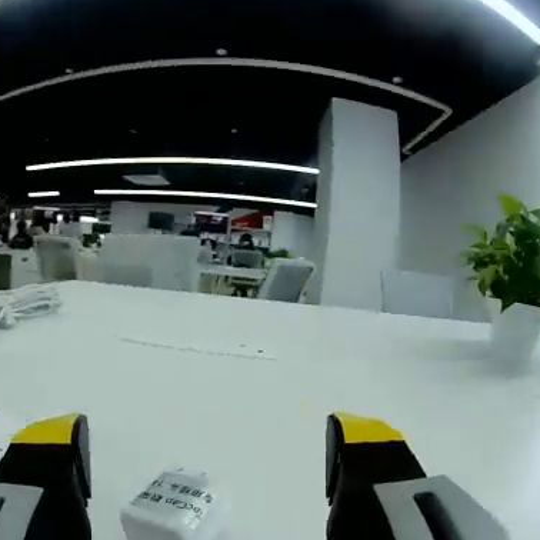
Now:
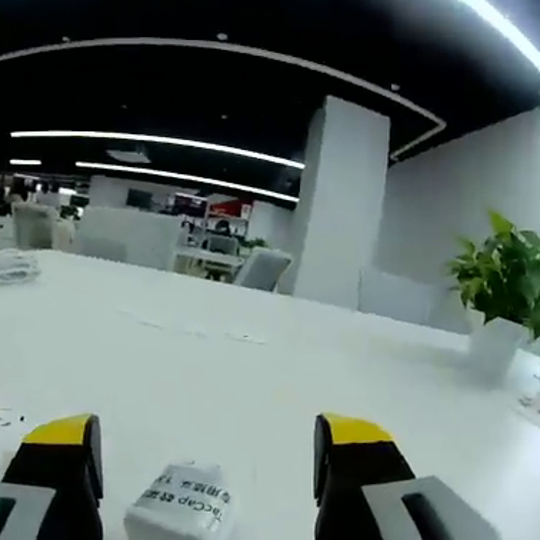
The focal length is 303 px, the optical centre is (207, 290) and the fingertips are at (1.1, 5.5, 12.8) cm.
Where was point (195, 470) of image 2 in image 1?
[183, 475]
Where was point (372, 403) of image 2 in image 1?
[385, 403]
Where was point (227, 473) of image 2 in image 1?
[217, 479]
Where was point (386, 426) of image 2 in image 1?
[397, 425]
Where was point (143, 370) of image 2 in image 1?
[158, 389]
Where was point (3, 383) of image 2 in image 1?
[26, 407]
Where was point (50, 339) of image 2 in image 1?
[72, 366]
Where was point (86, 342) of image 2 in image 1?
[106, 366]
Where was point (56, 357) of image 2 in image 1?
[77, 383]
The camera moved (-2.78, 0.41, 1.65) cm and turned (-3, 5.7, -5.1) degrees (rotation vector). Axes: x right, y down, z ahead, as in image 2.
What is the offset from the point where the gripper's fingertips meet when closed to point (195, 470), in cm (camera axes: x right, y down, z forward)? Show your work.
Match in image 1: (183, 475)
Lens distortion: too large to triangulate
Estimated depth ≈ 12.4 cm
Right of the camera ≈ -0.6 cm
Down from the camera ≈ 8.5 cm
From the fingertips = (right, down, depth) - fingertips = (-0.6, 8.5, 12.4) - (1.1, 5.5, 12.8) = (-1.7, 3.0, -0.4) cm
Between the fingers? no
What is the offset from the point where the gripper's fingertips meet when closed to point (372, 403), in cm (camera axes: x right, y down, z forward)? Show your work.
Match in image 1: (385, 403)
Lens distortion: significant, but it mostly cancels in the depth
Without the rotation = (385, 403) rotated by (3, -5.7, 5.1) degrees = (335, 393)
Disparity in x = 335 - 372 = -37 px
Pixels from centre = 335 - 207 = 128 px
Depth = (focal length * move right - pixels from centre * move ahead) / disparity = (303 * (-2.78) - 128 * 1.65) / (-37) = (-842.34 - 211.2) / (-37) = -1053.54 / (-37) = 28.5 cm
Right of the camera ≈ 18.4 cm
Down from the camera ≈ 12.6 cm
From the fingertips = (right, down, depth) - fingertips = (18.4, 12.6, 28.5) - (1.1, 5.5, 12.8) = (17.3, 7.1, 15.7) cm
Between the fingers? no
